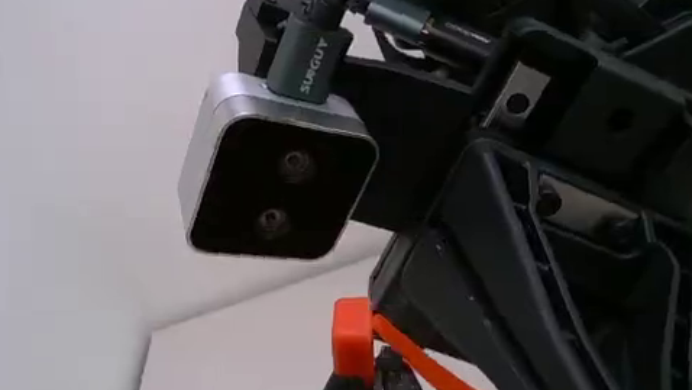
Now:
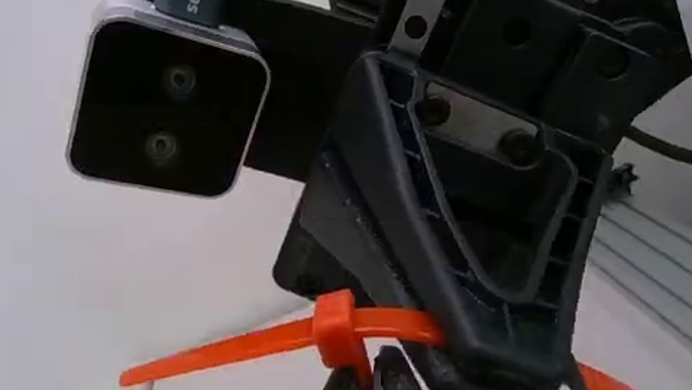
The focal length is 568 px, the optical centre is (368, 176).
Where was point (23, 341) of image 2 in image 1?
[31, 290]
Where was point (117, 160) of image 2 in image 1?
moved
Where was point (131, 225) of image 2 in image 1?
[139, 187]
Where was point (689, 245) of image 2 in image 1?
hidden
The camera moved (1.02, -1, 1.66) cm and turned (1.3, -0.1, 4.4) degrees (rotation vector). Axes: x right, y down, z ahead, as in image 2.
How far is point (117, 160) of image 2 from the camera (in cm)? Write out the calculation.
In image 1: it moved, so can't triangulate
Depth by eye ≈ 13.4 cm
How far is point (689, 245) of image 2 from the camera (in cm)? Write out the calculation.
In image 1: hidden, so can't triangulate
Depth by eye ≈ 70.5 cm
